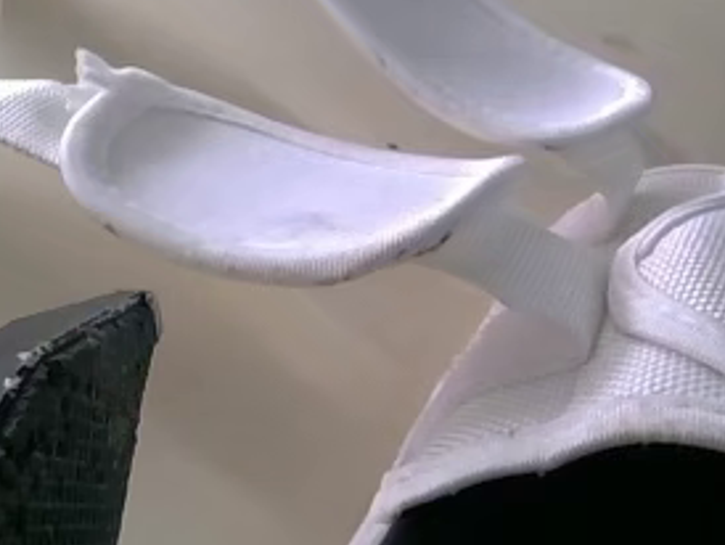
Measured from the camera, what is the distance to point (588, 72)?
0.624 ft

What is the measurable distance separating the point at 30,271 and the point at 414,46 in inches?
3.07

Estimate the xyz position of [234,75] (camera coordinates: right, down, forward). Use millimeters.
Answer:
(-29, -45, 237)

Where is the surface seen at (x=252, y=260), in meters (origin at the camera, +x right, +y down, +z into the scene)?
(-0.014, -0.002, 0.132)

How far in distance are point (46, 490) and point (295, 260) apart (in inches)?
2.31

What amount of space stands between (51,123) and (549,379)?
8.8 cm

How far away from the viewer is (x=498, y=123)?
17.8cm

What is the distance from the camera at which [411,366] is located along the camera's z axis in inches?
7.53

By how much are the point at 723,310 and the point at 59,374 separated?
0.085 m

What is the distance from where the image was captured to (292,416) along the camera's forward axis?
0.579ft

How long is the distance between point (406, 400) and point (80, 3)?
125 mm

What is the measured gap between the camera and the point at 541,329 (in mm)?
153

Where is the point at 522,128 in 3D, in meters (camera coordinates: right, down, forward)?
(0.027, -0.025, 0.177)

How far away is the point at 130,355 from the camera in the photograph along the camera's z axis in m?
0.097

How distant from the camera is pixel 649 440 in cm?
12.5

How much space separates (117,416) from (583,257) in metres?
0.078

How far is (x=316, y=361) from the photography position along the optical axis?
0.187 meters

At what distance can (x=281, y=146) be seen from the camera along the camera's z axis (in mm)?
150
